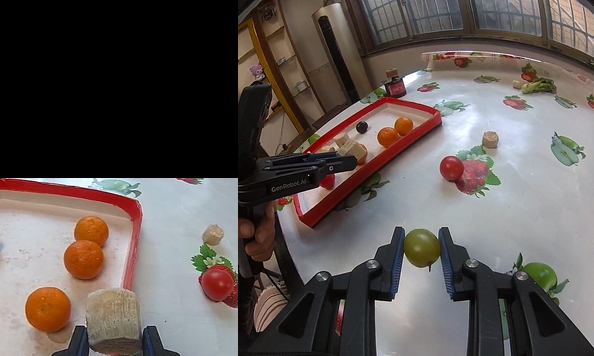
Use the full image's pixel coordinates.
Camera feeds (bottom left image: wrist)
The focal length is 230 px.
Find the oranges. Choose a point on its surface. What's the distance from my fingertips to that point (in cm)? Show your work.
Where the fingertips would meet: pixel (114, 333), depth ≈ 13.1 cm
Oranges: pixel (47, 308), depth ≈ 16.0 cm
Forward = object depth - fingertip depth = 16.0 - 13.1 = 2.9 cm
Right of the fingertips ≈ -4.8 cm
Down from the fingertips ≈ -1.0 cm
Straight-line distance = √(forward² + right² + down²) = √(2.9² + (-4.8)² + (-1.0)²) = 5.7 cm
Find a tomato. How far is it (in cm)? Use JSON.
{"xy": [216, 283], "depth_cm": 20.7}
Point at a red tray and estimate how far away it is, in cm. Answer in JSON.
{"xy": [132, 253], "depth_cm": 21.3}
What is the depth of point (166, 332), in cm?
19.3
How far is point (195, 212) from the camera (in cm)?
32.1
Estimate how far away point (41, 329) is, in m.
0.163
